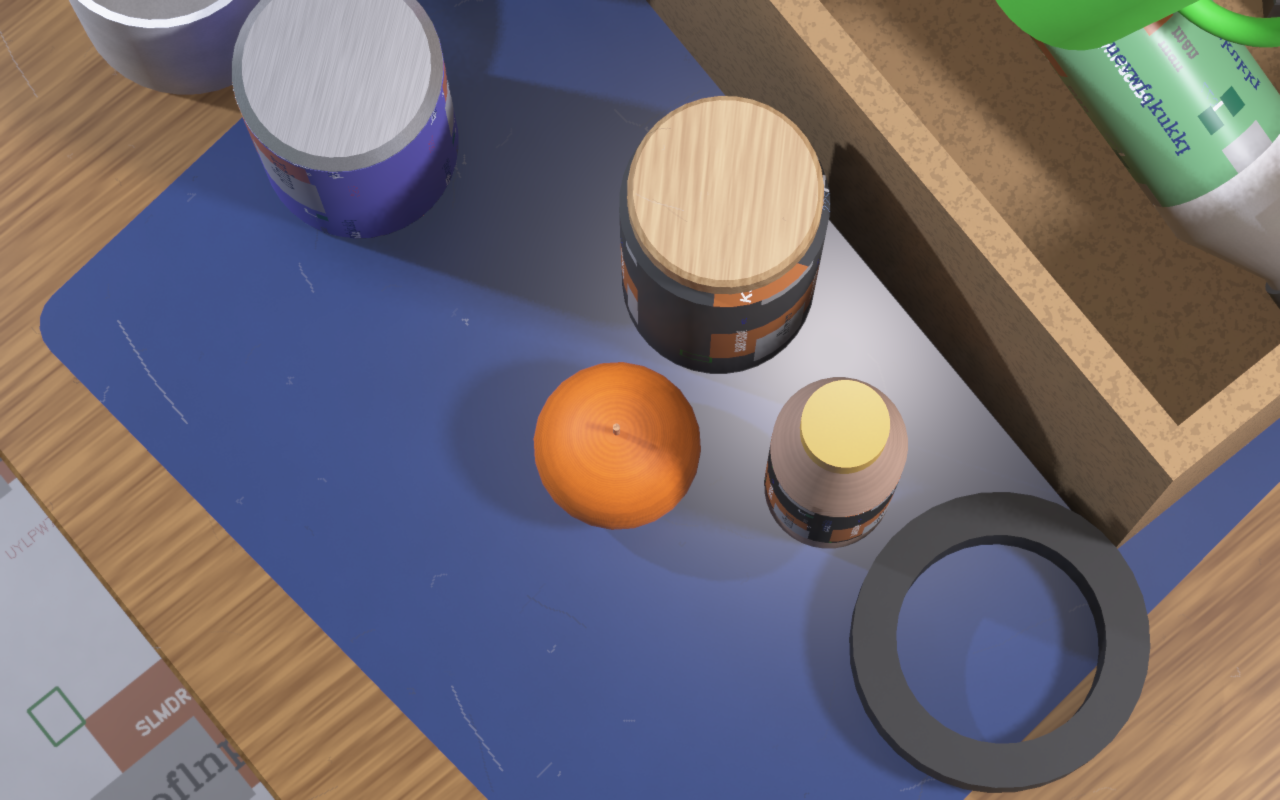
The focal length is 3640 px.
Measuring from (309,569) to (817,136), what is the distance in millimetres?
249

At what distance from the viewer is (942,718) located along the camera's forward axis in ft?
4.38

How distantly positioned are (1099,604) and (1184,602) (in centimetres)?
4.2

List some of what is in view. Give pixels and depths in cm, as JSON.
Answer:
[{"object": "bottle", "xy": [834, 462], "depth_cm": 122.4}, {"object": "can", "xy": [348, 110], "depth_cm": 126.6}]

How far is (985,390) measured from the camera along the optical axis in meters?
1.34

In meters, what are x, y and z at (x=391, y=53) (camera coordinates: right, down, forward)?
(-0.087, -0.121, 1.270)

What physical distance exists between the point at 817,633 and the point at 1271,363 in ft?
0.76

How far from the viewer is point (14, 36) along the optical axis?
138.6cm

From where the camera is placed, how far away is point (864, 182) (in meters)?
1.27

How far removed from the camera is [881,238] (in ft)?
4.31

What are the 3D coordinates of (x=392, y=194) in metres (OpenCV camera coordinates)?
(-0.089, -0.074, 1.314)

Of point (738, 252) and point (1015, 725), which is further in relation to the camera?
point (1015, 725)

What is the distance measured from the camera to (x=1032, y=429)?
1.31 metres

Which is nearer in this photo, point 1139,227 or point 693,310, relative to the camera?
point 693,310

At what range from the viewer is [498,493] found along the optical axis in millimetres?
1352

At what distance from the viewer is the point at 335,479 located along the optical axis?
1353 mm

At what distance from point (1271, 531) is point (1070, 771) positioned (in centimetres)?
12.3
